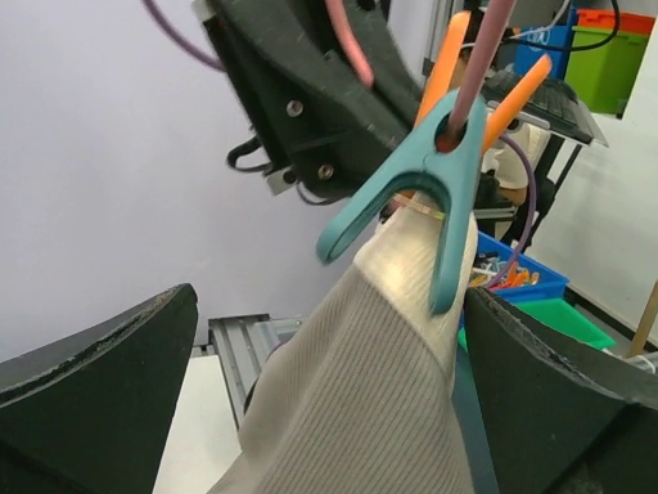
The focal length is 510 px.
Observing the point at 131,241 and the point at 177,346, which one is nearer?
the point at 177,346

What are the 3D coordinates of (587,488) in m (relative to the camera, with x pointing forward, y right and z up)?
(0.072, 0.037, -0.035)

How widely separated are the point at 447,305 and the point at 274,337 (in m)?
0.664

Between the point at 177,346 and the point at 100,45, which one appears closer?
the point at 177,346

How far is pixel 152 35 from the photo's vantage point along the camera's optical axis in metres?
0.582

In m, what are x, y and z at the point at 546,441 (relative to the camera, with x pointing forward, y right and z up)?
(0.087, 0.038, -0.034)

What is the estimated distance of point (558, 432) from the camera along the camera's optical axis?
82 mm

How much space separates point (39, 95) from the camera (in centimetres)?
57.2

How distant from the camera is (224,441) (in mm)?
577

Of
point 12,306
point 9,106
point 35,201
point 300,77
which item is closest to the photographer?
point 300,77

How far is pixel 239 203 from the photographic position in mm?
707

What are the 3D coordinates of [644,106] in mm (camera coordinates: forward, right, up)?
(2163, 1404, 625)

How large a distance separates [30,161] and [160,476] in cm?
38.5

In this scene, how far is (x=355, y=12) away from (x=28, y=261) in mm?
609

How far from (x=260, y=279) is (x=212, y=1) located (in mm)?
599

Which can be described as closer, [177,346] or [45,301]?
[177,346]

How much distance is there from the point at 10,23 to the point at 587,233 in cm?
257.0

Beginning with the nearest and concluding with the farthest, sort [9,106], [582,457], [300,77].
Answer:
1. [582,457]
2. [300,77]
3. [9,106]

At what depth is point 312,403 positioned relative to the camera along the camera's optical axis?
124 millimetres

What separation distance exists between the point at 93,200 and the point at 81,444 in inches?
24.12

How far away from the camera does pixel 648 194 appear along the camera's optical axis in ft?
7.164

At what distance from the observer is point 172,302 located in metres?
0.132

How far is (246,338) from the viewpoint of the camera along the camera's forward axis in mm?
756
